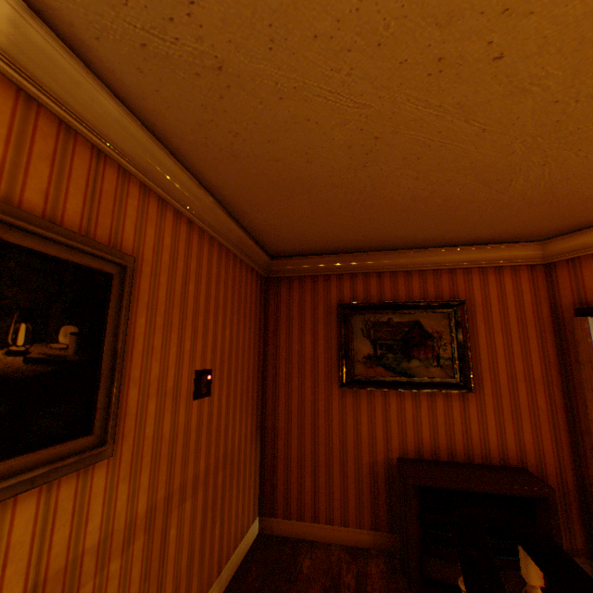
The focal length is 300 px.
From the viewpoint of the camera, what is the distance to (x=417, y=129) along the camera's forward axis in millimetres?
1626

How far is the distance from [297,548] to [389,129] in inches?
152

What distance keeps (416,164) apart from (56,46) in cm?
188

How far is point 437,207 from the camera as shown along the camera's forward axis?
2484 millimetres

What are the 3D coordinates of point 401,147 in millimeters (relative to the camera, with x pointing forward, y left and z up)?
(1773, -629, 889)

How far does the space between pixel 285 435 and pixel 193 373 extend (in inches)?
70.7

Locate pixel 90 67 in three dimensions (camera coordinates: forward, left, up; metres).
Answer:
(1.29, 0.89, 0.99)

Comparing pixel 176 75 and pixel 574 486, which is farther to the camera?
pixel 574 486

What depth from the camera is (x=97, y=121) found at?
140 cm

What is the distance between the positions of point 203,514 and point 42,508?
143 centimetres

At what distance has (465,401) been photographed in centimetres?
316

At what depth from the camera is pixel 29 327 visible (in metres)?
1.11

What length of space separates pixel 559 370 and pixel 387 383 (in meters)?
1.70

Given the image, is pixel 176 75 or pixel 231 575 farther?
pixel 231 575

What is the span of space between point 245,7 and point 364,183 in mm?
1305

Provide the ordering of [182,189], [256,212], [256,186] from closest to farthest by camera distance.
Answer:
[182,189] → [256,186] → [256,212]

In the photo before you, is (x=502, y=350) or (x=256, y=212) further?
(x=502, y=350)

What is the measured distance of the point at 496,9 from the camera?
1060 mm

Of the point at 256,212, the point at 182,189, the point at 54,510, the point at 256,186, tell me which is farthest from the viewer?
the point at 256,212

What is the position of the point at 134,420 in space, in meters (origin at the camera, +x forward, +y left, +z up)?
(1.63, 0.89, -0.68)

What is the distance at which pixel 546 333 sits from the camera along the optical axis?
312cm

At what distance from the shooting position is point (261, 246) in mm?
3428

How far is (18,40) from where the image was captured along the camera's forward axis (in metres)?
1.06
